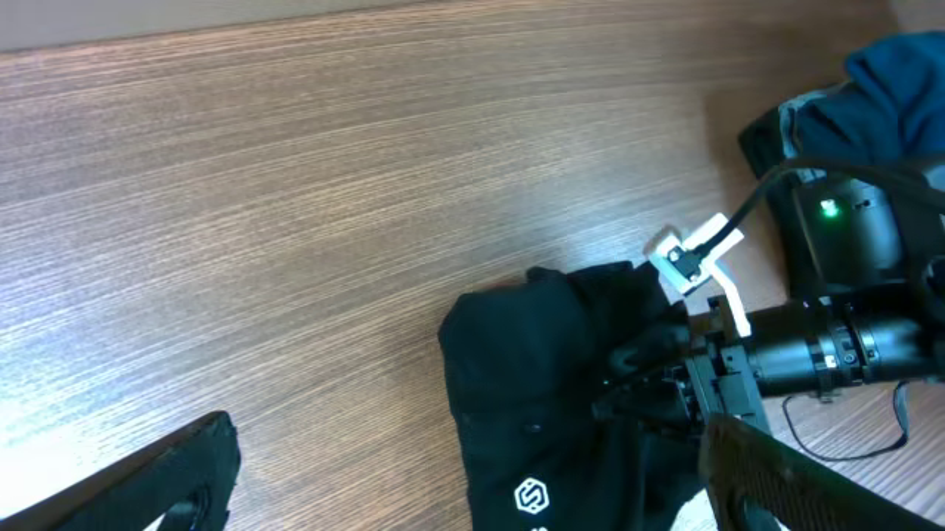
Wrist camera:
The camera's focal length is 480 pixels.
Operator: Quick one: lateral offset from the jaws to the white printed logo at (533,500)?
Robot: right: 0.043 m
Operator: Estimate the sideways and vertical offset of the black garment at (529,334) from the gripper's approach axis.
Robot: right: 0.040 m; down: 0.120 m
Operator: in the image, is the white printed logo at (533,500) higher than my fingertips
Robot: no
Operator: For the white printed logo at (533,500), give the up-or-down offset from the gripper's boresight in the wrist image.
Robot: down: 0.223 m
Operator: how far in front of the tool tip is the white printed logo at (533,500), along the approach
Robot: 0.158 m
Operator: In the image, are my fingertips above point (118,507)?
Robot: yes
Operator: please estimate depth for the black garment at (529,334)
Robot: 0.340 m
